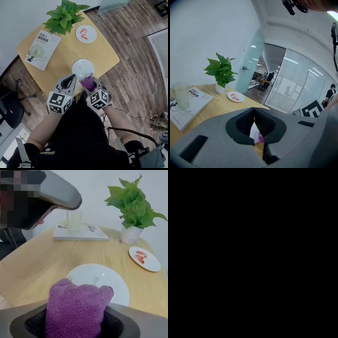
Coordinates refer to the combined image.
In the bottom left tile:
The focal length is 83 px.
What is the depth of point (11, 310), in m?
0.06
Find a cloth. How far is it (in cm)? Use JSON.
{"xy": [74, 317], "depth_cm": 6.4}
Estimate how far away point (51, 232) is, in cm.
41.4
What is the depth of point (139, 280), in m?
0.21
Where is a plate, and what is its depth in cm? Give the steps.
Position in the image: (100, 281)
Edge pixels: (75, 267), (129, 294)
Span in pixels = sqrt((129 - 75)^2 + (294 - 267)^2) = 60 px
Physical span ≈ 15.1 cm
Depth = focal length * physical span / span in pixels = 83 * 15.1 / 60 = 20.9 cm
